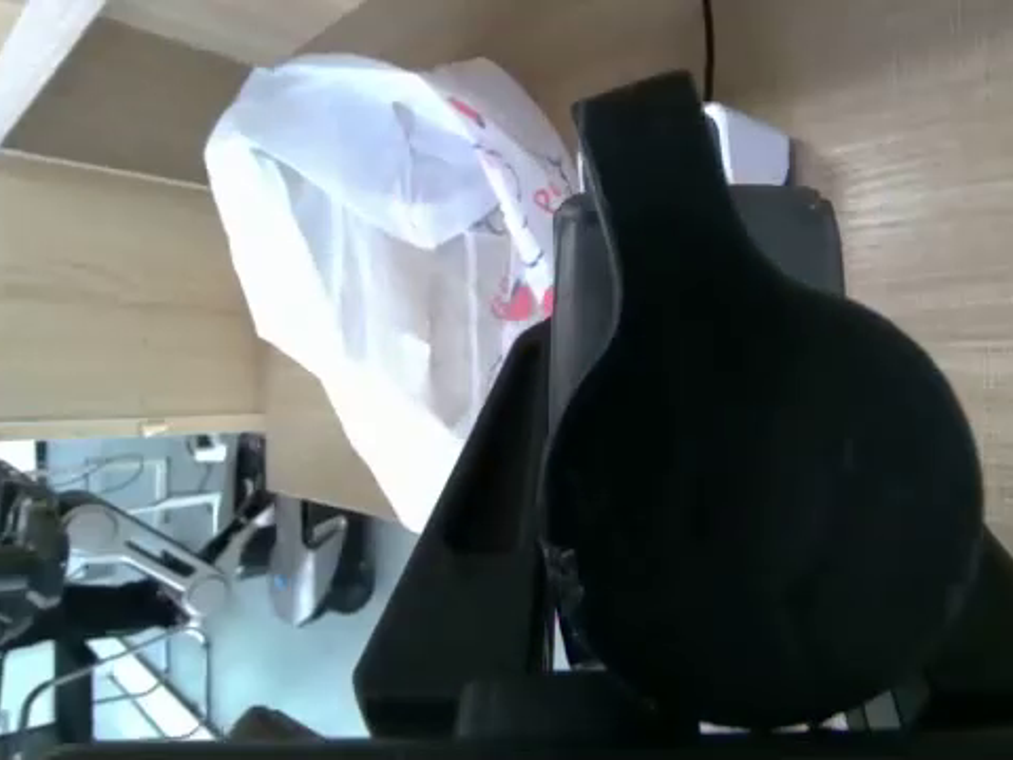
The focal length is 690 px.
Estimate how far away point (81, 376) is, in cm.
68.6
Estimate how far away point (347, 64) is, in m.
0.433
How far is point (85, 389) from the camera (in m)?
0.688
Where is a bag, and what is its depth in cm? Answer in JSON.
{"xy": [393, 169], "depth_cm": 51.3}
